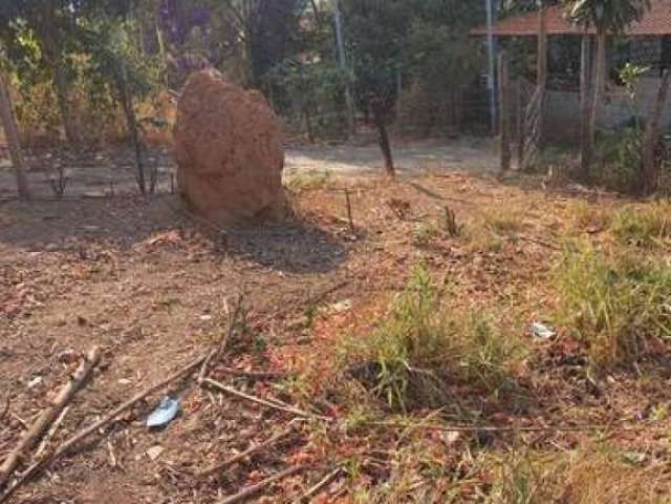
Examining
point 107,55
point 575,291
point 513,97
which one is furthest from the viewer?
point 513,97

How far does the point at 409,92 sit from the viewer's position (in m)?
15.6

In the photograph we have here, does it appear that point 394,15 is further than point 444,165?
Yes

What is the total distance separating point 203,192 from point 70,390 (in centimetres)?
279

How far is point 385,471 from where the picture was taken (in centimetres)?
309

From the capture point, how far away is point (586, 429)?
3400 mm

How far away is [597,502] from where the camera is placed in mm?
2738

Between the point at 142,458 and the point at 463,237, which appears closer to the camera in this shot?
the point at 142,458

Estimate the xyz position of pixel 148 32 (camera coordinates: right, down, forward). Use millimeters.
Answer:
(-5374, -6308, 22203)

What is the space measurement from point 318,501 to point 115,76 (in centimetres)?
985

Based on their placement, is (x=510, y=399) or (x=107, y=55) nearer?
(x=510, y=399)

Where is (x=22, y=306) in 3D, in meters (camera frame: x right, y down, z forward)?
(-1.93, 0.33, 4.77)

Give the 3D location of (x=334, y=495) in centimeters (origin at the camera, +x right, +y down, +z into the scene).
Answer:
(0, 94, 299)

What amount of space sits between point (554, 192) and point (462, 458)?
578cm

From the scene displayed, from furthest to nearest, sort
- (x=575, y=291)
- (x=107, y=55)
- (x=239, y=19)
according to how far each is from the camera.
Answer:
(x=239, y=19) → (x=107, y=55) → (x=575, y=291)

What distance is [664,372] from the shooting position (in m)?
3.88

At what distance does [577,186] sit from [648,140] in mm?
1056

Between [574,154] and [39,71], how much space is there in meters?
8.39

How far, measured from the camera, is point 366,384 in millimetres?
3590

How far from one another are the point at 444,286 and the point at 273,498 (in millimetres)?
2081

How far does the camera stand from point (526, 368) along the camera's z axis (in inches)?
152

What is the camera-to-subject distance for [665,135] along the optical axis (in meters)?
10.6

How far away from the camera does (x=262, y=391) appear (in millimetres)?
3689
